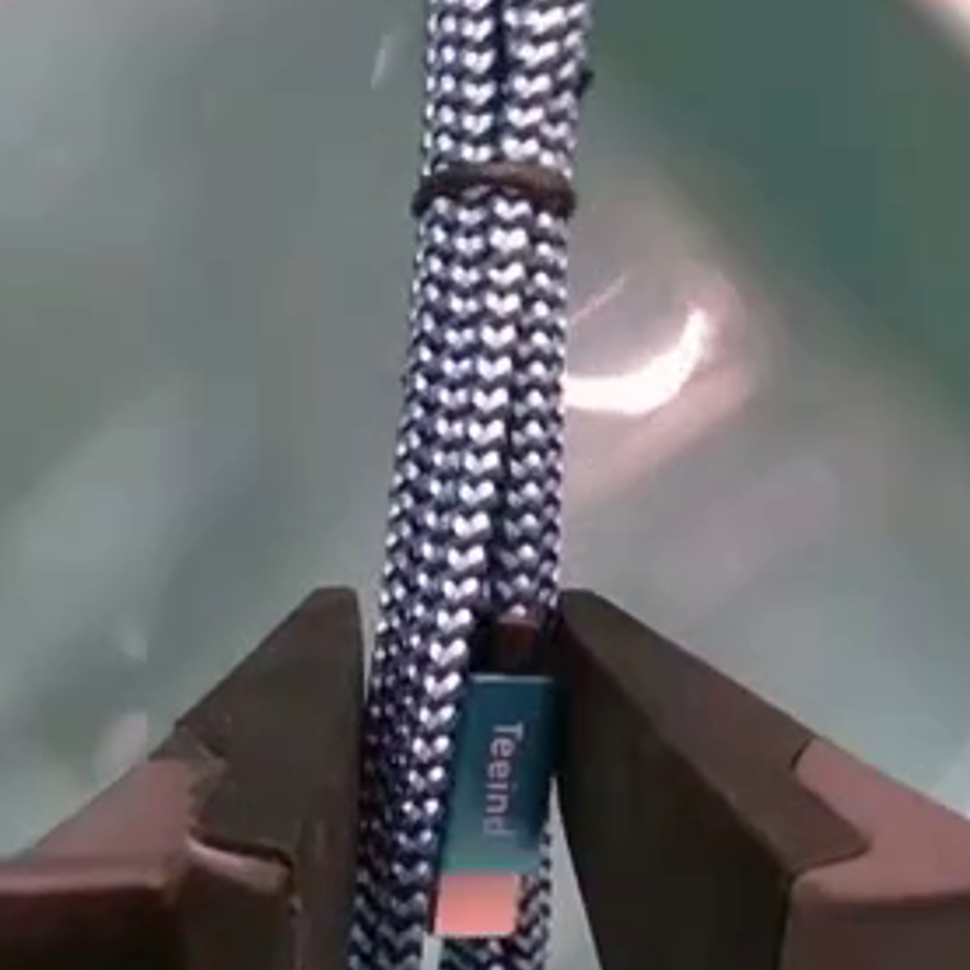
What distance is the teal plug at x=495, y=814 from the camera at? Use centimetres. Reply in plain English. Along the camera's viewing axis, the teal plug at x=495, y=814 is 9.4 cm out.
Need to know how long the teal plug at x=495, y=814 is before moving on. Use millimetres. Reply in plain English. In real life, the teal plug at x=495, y=814 is about 22 mm long.
